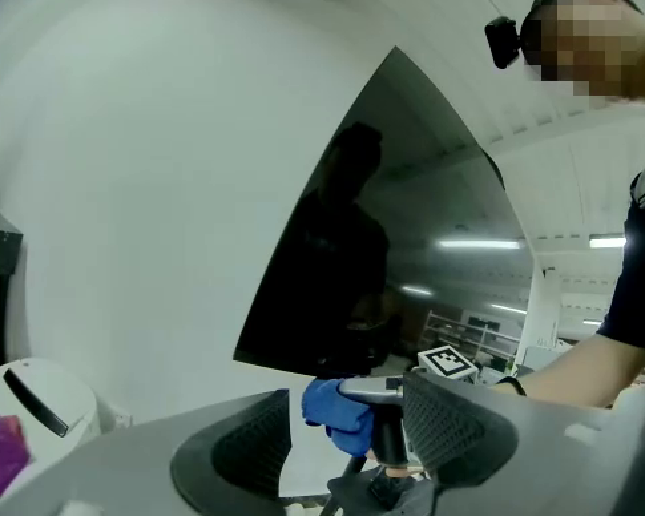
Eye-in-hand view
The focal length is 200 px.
- Tell me the distance from the viewpoint to the point at (495,142). Answer in m.
= 1.312
- Tell me the distance from the viewpoint to the point at (496,130). Answer in m.
= 1.241
- Tell me the distance from the viewpoint to the point at (422,391). Answer in m.
= 0.076
